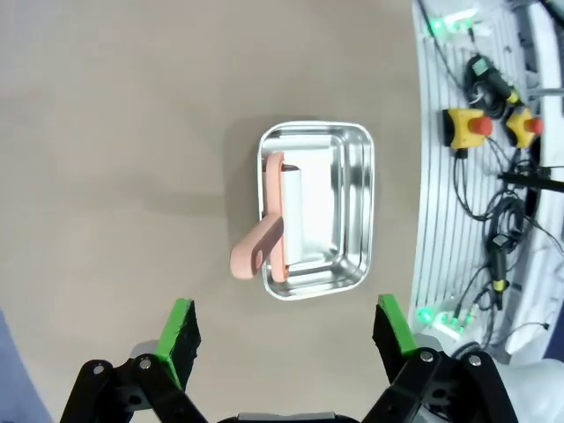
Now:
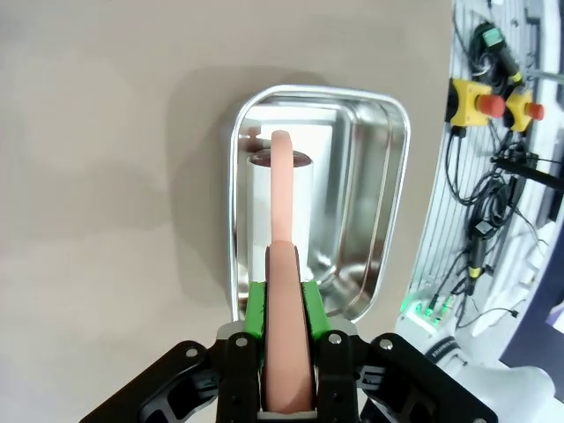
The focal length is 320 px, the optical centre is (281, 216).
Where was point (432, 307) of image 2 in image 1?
[456, 317]
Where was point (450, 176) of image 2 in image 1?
[460, 195]
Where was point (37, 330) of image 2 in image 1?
[124, 291]
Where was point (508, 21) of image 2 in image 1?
[500, 49]
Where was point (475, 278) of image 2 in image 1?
[500, 292]
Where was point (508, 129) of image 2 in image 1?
[515, 147]
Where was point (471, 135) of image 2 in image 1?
[477, 157]
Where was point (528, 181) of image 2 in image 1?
[543, 194]
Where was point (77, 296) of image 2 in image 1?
[158, 265]
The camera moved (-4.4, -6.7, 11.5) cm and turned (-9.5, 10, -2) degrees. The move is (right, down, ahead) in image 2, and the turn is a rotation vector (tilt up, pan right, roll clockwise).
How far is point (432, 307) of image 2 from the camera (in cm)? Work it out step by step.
Same point in image 1: (456, 317)
Lens distortion: too large to triangulate
Estimated depth ≈ 62.6 cm
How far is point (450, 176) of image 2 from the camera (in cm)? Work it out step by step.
Same point in image 1: (460, 195)
Lens distortion: too large to triangulate
Estimated depth ≈ 56.6 cm
